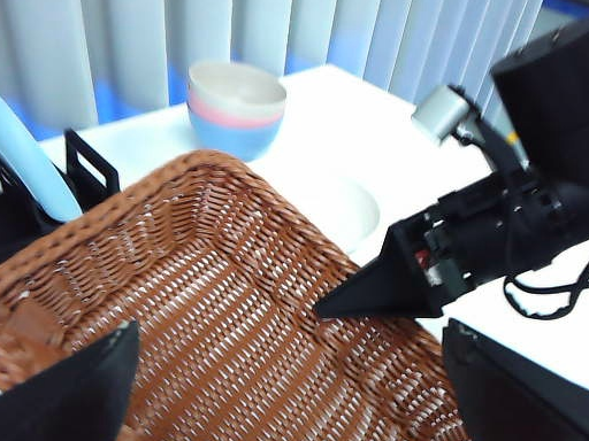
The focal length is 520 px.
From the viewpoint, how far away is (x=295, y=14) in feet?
3.317

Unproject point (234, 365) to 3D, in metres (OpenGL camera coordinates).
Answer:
(-0.042, -0.101, -0.360)

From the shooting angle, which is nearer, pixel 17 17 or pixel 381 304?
pixel 381 304

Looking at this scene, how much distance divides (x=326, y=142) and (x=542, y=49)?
2.111 ft

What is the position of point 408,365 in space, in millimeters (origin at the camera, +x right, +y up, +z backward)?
(78, -100, -356)

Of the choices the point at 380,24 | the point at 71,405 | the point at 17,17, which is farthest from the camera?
the point at 380,24

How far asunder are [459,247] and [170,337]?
204 millimetres

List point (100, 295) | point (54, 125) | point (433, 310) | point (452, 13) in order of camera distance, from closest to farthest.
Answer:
point (433, 310) < point (100, 295) < point (54, 125) < point (452, 13)

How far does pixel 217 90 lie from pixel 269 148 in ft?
0.407

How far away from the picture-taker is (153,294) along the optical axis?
1.249 ft

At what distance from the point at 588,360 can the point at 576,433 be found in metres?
0.603

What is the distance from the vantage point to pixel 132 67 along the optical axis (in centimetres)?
83.3

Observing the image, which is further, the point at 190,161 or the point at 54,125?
the point at 54,125

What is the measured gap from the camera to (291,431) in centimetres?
34.0

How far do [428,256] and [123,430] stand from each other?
203 mm

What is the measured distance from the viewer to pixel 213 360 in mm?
360

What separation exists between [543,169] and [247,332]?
221 mm

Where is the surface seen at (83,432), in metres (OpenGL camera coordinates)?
(-0.041, -0.041, -0.100)

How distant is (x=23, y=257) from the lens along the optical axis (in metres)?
0.323

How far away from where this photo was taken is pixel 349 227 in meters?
0.721

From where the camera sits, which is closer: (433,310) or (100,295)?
(433,310)

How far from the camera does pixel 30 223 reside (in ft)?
1.995

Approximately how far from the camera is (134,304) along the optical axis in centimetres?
37.3
